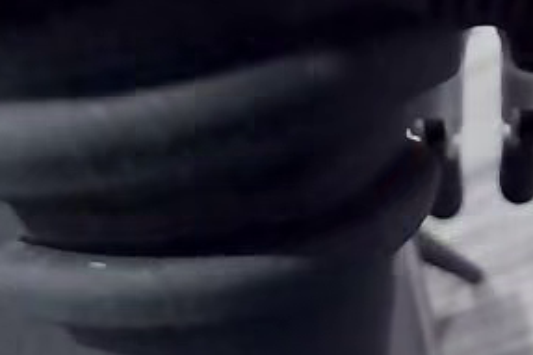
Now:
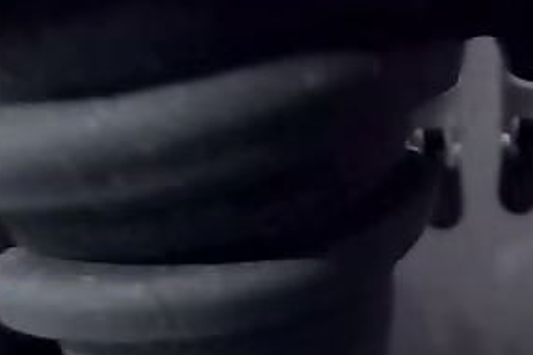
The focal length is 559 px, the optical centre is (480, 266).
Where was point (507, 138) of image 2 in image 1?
on the gripper
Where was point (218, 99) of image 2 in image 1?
on the gripper
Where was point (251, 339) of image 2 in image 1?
on the gripper
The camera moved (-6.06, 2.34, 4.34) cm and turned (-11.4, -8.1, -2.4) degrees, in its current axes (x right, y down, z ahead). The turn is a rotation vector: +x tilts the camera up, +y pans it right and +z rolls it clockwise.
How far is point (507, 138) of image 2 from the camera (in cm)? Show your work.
Same point in image 1: it moves with the camera, so can't triangulate
Depth ≈ 15.6 cm
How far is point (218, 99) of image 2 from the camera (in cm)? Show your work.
Same point in image 1: it moves with the camera, so can't triangulate
Depth ≈ 4.5 cm
